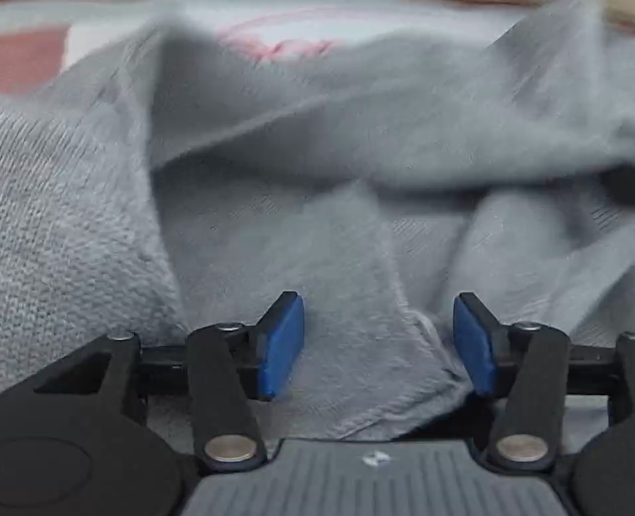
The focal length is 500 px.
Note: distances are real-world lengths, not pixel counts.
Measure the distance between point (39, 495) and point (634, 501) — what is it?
0.075 m

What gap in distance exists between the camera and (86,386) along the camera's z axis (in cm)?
8.9

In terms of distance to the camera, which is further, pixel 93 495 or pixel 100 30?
pixel 100 30

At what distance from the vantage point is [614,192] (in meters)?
0.200

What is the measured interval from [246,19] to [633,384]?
0.277m

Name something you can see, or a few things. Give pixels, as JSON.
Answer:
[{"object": "crumpled grey knitted sweater", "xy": [2, 204]}]

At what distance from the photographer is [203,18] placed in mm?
265

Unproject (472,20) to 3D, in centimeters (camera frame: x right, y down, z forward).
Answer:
(11.3, -17.7, 32.5)

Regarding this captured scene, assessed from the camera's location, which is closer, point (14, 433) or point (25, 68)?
point (14, 433)

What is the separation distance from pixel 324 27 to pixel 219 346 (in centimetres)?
24.2

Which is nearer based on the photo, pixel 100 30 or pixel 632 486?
pixel 632 486

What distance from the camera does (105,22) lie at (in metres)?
0.247

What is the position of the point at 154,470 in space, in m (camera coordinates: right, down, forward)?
(-0.022, 0.028, 0.059)

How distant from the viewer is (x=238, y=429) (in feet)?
0.232

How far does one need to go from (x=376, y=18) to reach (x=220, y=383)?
0.934ft

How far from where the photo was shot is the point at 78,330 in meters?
0.110

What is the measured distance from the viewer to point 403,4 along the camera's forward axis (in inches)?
12.50

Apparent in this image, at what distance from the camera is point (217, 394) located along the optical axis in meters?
0.080
